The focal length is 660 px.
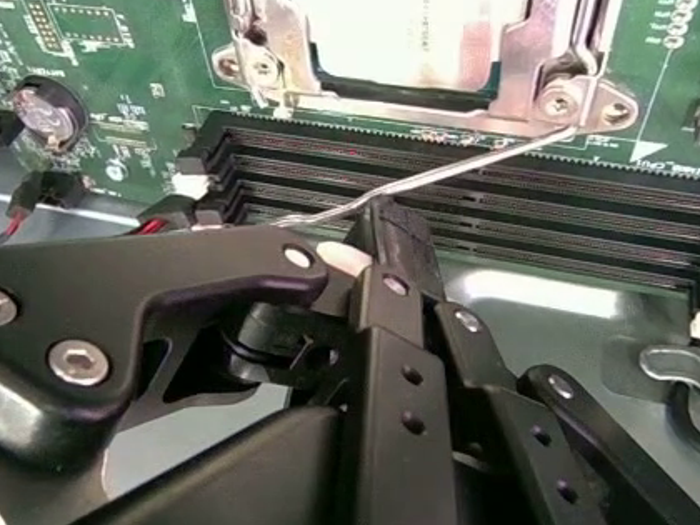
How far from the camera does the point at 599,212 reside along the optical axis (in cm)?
16.8

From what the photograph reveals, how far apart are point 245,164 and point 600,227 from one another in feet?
0.323

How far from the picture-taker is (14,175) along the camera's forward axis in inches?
9.71

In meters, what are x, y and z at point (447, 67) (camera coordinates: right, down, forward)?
(0.021, -0.042, 0.145)

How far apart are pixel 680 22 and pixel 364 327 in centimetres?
8.7

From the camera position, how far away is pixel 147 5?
6.47 inches

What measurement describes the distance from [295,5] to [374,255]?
57 mm

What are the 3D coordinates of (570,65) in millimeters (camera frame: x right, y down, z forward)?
(45, -40, 138)

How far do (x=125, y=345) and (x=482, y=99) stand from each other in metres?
0.105

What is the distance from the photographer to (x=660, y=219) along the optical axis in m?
0.163

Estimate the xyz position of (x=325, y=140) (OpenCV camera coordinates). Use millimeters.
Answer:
(-6, -32, 176)

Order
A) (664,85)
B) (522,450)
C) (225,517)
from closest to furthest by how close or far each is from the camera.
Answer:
1. (225,517)
2. (522,450)
3. (664,85)

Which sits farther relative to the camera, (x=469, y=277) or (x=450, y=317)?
(x=469, y=277)

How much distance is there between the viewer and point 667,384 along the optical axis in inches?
7.22

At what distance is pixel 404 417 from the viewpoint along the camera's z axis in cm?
8.6

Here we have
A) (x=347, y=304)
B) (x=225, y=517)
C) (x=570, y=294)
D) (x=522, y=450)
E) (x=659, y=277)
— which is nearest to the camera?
(x=225, y=517)

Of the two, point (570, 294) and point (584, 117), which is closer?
point (584, 117)

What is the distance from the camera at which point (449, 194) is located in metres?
0.179

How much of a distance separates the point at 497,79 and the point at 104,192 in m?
0.150

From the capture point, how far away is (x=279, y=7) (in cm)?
14.5

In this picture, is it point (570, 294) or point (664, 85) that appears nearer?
point (664, 85)

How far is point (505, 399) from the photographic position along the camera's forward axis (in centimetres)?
10.0

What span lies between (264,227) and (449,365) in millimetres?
41
